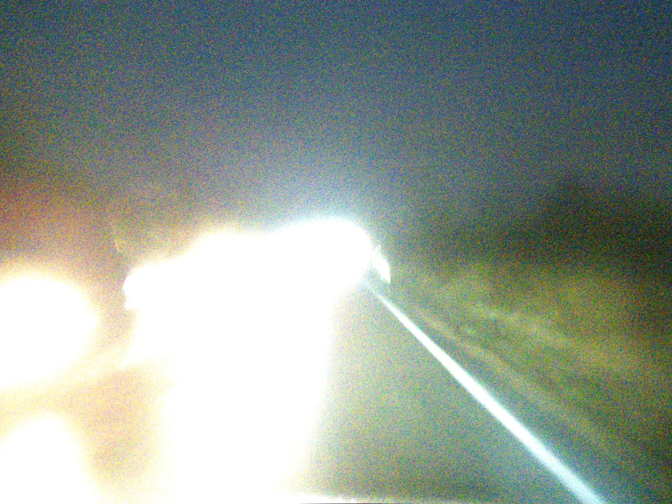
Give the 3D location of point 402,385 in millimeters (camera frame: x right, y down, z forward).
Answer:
(762, 1454, 7721)

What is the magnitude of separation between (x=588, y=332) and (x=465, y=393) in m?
7.43

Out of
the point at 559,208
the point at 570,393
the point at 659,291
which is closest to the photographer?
the point at 570,393

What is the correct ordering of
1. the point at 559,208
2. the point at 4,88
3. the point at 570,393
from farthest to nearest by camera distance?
the point at 4,88
the point at 559,208
the point at 570,393

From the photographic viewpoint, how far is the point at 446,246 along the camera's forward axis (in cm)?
3755

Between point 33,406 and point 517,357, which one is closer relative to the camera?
point 33,406

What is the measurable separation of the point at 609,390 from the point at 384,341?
398 cm

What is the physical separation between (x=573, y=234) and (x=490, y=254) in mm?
10051

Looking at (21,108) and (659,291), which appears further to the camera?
(21,108)

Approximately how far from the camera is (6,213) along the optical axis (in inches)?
785

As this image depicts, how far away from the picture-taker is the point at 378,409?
6.57m

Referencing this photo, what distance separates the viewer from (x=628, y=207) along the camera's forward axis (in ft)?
43.7

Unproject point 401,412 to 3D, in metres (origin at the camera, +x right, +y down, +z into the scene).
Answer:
(0.64, 1.47, 6.54)

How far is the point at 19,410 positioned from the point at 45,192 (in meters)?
15.4

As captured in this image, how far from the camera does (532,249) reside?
17.8m

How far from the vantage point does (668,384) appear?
8928 mm

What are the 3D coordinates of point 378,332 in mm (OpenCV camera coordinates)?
(799, 1456, 12831)

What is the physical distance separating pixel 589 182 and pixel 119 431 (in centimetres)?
1126

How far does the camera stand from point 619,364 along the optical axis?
9.94m

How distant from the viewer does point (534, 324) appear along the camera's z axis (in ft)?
50.2

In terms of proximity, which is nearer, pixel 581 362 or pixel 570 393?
pixel 570 393

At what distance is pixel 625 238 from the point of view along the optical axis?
12908 mm

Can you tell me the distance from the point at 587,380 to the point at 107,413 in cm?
583
